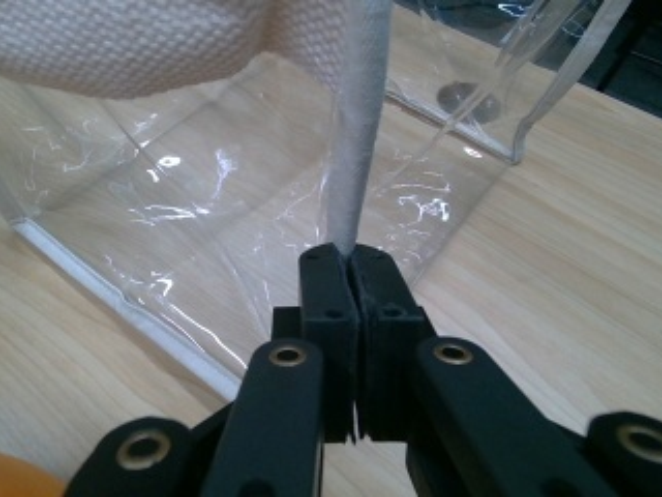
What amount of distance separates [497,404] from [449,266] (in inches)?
8.31

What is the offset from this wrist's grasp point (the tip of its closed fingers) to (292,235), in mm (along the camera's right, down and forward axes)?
(-25, -15, 156)

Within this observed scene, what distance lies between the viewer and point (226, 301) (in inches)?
9.44

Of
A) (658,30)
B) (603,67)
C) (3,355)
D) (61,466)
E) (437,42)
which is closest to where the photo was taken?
(61,466)

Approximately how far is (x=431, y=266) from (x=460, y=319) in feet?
0.116

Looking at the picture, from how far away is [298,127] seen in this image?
0.320 m

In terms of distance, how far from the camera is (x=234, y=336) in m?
0.229

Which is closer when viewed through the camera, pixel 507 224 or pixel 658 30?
pixel 507 224

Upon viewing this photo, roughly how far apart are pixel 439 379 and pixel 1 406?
218 mm

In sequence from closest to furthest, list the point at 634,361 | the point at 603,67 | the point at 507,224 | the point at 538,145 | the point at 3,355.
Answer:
1. the point at 3,355
2. the point at 634,361
3. the point at 507,224
4. the point at 538,145
5. the point at 603,67

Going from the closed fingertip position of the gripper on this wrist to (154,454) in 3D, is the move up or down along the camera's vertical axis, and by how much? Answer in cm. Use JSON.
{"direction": "down", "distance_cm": 2.0}

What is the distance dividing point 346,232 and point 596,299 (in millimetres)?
219

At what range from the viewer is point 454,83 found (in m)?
0.367

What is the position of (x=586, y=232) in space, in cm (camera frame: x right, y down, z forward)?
(16.0, -1.0, 29.2)

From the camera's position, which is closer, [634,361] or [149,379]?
[149,379]

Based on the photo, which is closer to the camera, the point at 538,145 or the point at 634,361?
the point at 634,361

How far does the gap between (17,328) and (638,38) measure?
5.650 ft

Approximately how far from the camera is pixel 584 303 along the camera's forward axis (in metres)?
0.263

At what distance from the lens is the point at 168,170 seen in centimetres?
28.6

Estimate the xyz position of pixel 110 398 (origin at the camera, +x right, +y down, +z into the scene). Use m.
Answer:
(-0.103, 0.070, 0.204)

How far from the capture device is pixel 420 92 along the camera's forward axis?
1.167 feet

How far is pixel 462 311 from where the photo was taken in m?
0.251

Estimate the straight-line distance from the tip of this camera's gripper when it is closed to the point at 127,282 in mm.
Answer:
169

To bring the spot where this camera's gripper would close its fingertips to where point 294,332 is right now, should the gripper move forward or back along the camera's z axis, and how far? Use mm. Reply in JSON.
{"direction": "back", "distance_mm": 26}

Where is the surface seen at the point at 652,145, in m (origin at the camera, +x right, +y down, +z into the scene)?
(0.238, -0.076, 0.347)

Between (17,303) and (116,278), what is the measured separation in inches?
1.98

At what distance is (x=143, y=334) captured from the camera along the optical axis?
8.78 inches
